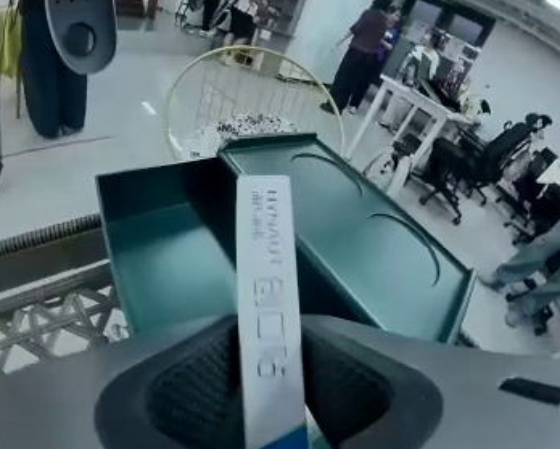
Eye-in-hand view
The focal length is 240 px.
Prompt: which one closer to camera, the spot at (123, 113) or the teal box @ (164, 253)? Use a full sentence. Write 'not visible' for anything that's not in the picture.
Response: Between the spot at (123, 113) and the teal box @ (164, 253), the one more in the foreground is the teal box @ (164, 253).

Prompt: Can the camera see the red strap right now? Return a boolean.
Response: false

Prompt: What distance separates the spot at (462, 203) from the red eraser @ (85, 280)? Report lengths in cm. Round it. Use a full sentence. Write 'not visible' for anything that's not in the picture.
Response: not visible

